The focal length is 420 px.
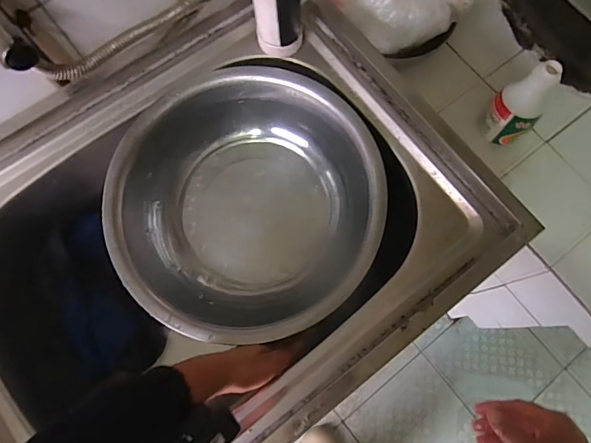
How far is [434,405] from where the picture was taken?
1194mm

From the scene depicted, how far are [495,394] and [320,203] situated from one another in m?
0.998

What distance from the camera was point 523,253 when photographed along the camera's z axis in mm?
685

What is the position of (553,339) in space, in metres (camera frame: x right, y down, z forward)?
(0.815, 0.371, 1.285)

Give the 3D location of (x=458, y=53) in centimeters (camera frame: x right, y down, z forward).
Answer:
(30.8, -31.6, 77.5)

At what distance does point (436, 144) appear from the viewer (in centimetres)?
53.5

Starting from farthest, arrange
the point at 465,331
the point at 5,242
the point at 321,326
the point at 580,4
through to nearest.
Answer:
the point at 465,331
the point at 580,4
the point at 5,242
the point at 321,326

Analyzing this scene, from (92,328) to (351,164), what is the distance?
0.422m

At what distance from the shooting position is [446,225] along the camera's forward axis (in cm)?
51.0

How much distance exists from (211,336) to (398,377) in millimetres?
892

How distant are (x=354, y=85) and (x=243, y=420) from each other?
0.437 m

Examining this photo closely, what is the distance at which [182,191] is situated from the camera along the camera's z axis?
0.602m

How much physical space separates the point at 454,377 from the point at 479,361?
0.316ft

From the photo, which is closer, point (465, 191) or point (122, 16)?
point (465, 191)

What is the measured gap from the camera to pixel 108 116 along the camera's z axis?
22.31 inches

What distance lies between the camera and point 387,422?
120.2 cm

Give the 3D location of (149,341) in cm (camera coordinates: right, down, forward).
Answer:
(-20.6, 17.1, 60.4)

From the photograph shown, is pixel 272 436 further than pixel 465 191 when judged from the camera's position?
No

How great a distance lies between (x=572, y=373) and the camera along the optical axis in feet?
4.138

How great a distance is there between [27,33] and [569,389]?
1.560 metres

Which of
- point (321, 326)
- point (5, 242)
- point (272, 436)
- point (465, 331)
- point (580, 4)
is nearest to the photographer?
point (272, 436)

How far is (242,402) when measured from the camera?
46.8 cm

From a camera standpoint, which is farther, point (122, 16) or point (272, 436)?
point (122, 16)
